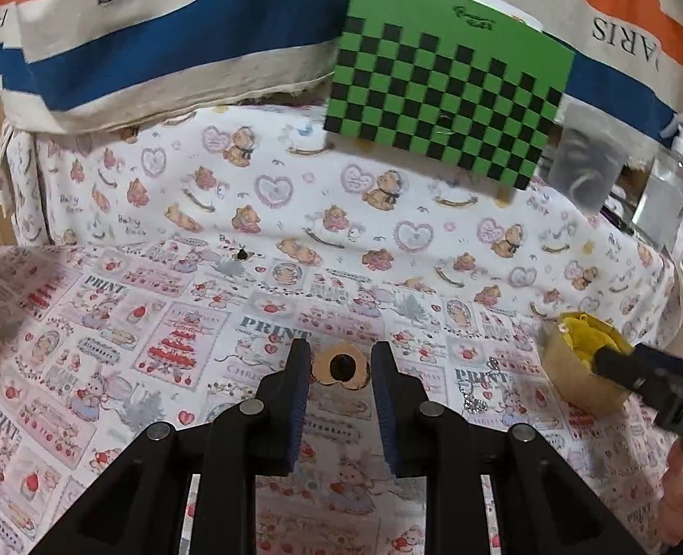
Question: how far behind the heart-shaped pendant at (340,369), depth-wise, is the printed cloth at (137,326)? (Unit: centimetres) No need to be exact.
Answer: 7 centimetres

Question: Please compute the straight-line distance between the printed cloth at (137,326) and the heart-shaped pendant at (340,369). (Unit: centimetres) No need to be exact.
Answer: 17 centimetres

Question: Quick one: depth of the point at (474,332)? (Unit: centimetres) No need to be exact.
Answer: 28 centimetres

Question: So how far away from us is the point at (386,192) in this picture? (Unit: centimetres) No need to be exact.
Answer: 26 centimetres

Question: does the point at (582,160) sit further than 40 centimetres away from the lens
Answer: No

